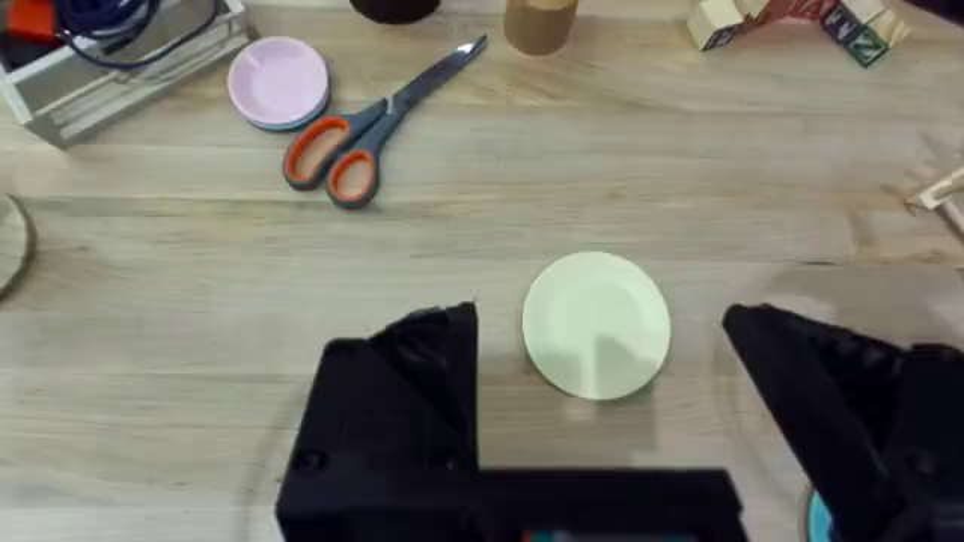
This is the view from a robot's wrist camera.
### Would you mind estimating how wide the small pink dish located at (279,82) is in millimeters?
about 83 mm

### I'd like the distance from the camera to the small pink dish located at (279,82). [millimeters]
about 454 mm

